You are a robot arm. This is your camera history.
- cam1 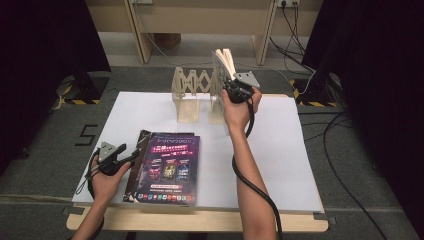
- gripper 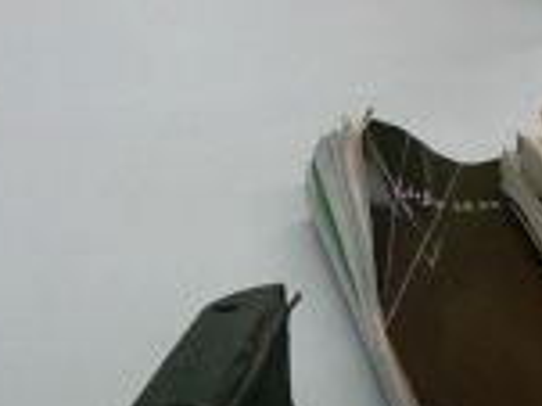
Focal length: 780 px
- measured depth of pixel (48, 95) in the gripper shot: 10.6 inches
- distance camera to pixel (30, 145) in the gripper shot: 9.7 inches
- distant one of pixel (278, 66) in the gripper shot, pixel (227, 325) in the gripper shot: pixel (278, 66) in the gripper shot
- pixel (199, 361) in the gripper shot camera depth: 3.3 inches
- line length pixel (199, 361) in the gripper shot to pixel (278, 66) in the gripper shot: 8.0 inches
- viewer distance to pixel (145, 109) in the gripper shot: 10.1 inches
